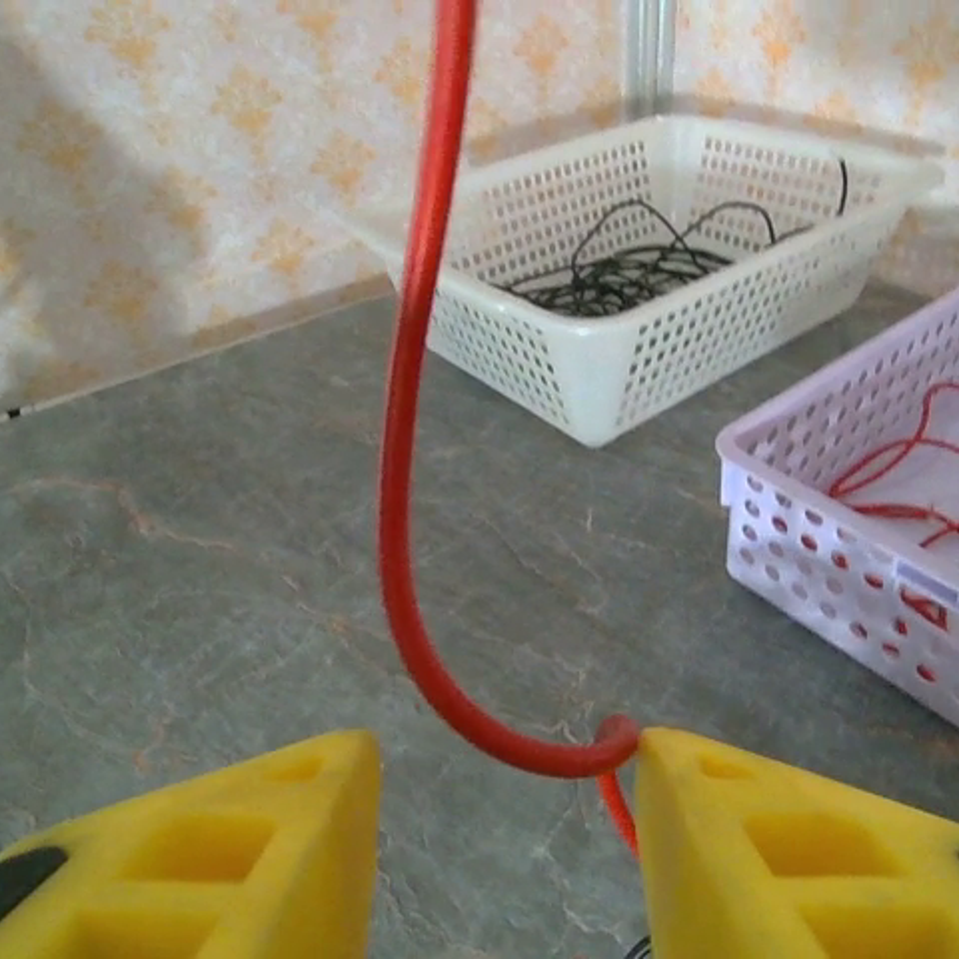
The width of the white basket at (x=594, y=378) is 33.5 cm.
